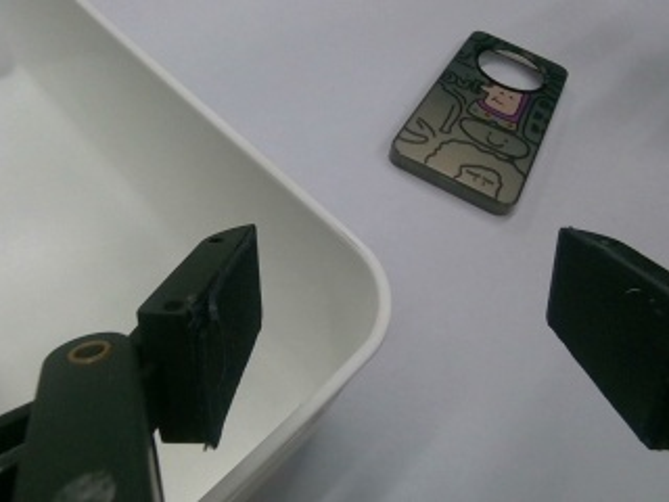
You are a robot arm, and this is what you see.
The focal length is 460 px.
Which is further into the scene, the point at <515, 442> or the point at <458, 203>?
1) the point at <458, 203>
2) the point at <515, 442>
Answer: 1)
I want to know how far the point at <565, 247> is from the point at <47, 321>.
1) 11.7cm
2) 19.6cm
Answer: 2)
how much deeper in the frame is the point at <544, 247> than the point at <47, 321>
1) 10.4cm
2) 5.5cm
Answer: 2)
